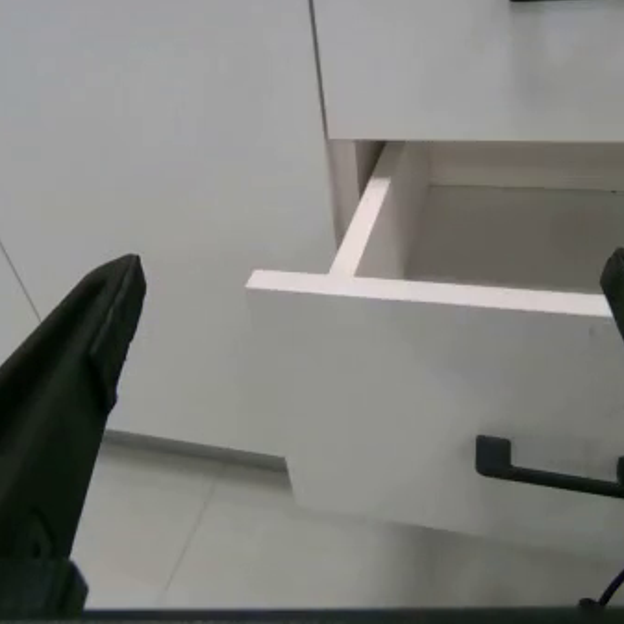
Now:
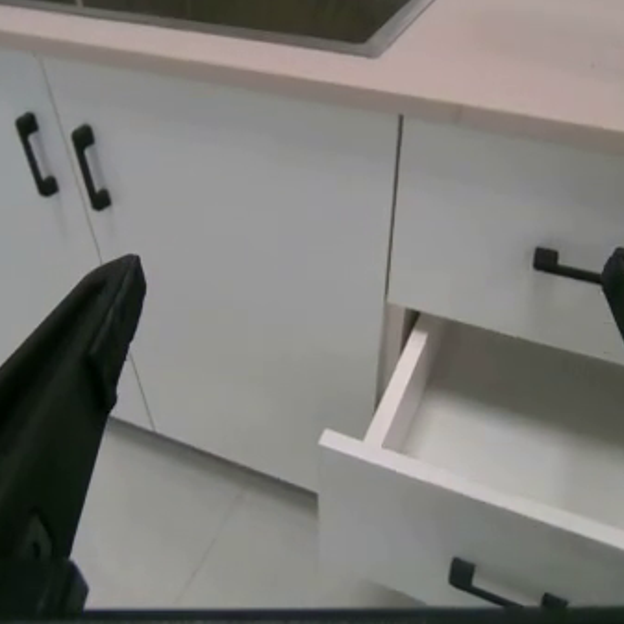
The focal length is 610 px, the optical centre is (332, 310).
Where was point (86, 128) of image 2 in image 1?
out of view
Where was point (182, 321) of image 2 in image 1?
[86, 249]
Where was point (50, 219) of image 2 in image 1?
out of view
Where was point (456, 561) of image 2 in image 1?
[482, 441]
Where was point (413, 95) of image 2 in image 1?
out of view
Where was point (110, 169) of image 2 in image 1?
out of view
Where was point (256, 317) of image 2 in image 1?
[172, 215]
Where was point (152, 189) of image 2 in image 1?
[3, 54]
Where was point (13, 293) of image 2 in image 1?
out of view
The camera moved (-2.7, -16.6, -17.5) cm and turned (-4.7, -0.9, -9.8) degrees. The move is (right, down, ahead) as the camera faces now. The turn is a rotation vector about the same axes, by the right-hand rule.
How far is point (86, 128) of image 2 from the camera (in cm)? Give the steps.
Same point in image 1: out of view, so can't triangulate
Estimated depth ≈ 63.7 cm
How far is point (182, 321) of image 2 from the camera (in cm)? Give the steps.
Same point in image 1: (86, 249)
Lens distortion: small
Corrected for the turn = (86, 249) rotated by (4.7, 0.9, 9.8) degrees = (112, 158)
Disparity in y = 158 − 321 = -163 px
Pixels from centre = 158 − 310 = -152 px
Depth = (focal length × move down − pixels from centre × move ahead) ÷ disparity = (610 × (-16.6) − (-152) × (-17.5)) ÷ (-163) = (-10126 − 2660) ÷ (-163) = -12786 ÷ (-163) = 78.4 cm
